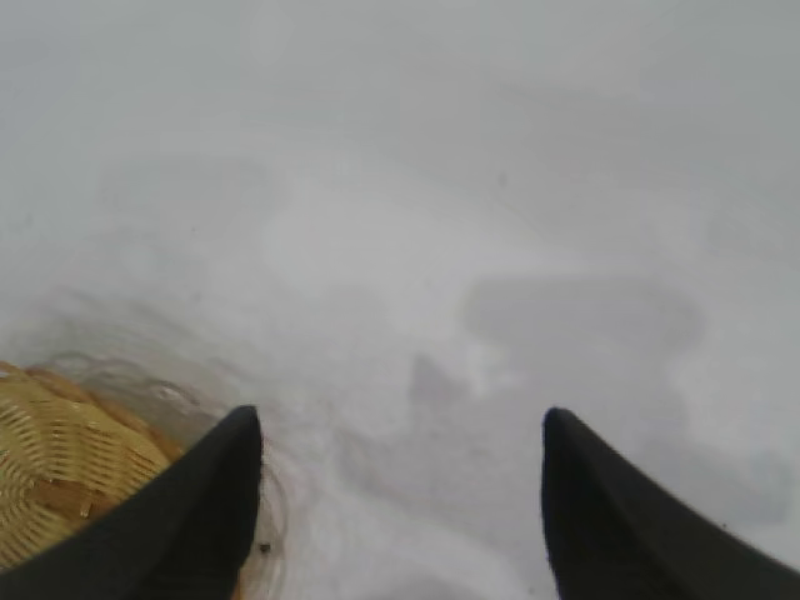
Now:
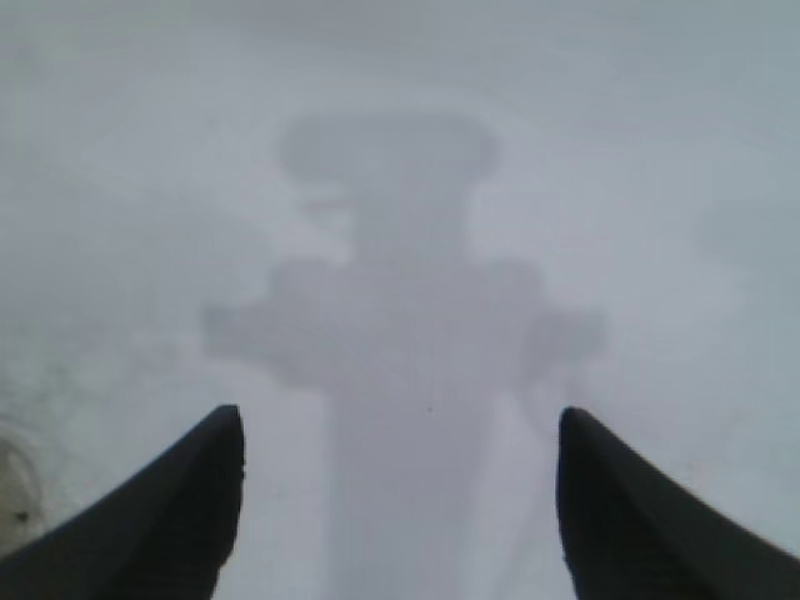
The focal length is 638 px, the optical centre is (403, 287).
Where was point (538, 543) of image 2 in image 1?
out of view
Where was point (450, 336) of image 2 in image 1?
[739, 448]
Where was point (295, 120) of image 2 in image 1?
[580, 195]
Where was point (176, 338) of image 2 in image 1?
[427, 399]
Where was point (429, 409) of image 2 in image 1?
hidden
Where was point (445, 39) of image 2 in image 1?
[756, 123]
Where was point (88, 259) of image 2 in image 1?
[359, 310]
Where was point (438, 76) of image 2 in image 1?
[744, 159]
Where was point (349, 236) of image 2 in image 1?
[624, 317]
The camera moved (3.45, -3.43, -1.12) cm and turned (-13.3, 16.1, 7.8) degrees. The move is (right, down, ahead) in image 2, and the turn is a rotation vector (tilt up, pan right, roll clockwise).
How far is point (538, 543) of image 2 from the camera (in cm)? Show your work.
Match in image 1: out of view, so can't triangulate
Depth: about 29.1 cm
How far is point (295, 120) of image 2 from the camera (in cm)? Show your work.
Match in image 1: (580, 195)
Lens distortion: small
With the camera's turn undone = (580, 195) rotated by (13.3, -16.1, -7.8) degrees = (377, 29)
Parallax in y = 29 - 120 = -91 px
Pixels from centre = 29 - 287 = -258 px
Depth = (focal length * move down - pixels from centre * move ahead) / parallax = (638 * (-3.43) - (-258) * (-1.12)) / (-91) = (-2188.34 - 288.96) / (-91) = -2477.3 / (-91) = 27.2 cm
